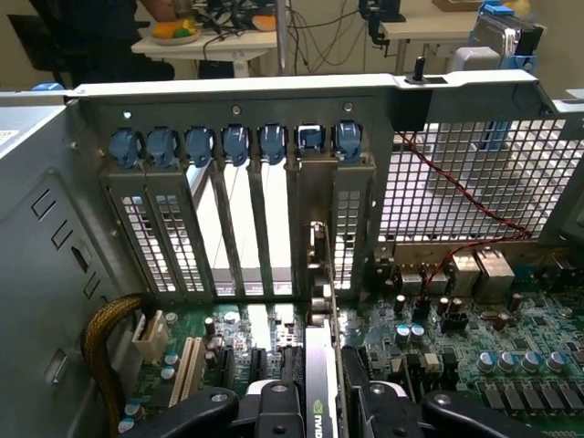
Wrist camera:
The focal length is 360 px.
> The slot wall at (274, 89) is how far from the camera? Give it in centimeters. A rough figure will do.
17
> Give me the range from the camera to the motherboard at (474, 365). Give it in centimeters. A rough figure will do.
22
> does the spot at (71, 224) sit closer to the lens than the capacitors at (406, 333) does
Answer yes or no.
Yes
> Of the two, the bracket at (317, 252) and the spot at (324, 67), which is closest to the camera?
bracket at (317, 252)
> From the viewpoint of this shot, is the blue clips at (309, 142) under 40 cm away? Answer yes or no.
Yes
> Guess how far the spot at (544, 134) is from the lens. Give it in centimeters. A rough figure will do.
20
